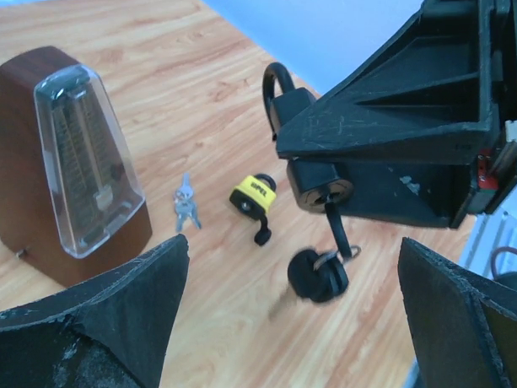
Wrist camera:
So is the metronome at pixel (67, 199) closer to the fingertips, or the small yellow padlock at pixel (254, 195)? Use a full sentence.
Considering the metronome at pixel (67, 199) and the small yellow padlock at pixel (254, 195), the one nearest the gripper tips turns out to be the metronome.

